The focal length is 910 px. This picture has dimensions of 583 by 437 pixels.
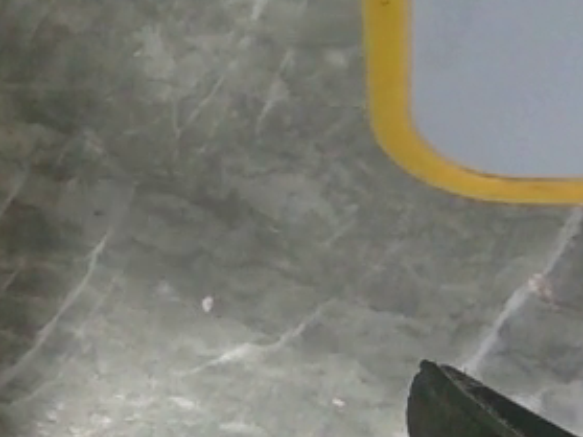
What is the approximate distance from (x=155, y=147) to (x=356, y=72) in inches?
1.74

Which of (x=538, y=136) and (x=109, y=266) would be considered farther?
(x=109, y=266)

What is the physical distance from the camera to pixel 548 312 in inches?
7.32

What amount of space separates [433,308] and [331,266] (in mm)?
22

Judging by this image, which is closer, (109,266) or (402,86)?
(402,86)

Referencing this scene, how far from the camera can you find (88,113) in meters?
0.193

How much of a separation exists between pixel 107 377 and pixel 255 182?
5.5cm

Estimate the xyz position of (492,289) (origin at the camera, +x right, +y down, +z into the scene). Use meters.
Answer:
(0.039, 0.014, 0.187)

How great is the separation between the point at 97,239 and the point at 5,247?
22mm

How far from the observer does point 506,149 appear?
15.0 centimetres

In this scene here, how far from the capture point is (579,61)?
0.131 meters

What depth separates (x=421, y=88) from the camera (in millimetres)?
139

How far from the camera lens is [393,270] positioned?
18.9 cm

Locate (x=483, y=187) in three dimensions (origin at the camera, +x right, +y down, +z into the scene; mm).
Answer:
(32, -5, 159)

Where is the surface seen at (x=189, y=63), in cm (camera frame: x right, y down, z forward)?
(-2.2, -3.2, 18.9)

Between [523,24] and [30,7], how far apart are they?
0.111m

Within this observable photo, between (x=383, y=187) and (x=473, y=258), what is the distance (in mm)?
23

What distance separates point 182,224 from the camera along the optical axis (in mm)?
193

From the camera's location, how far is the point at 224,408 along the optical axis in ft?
0.645

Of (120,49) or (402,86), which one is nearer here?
(402,86)

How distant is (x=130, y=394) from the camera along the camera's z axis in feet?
0.654
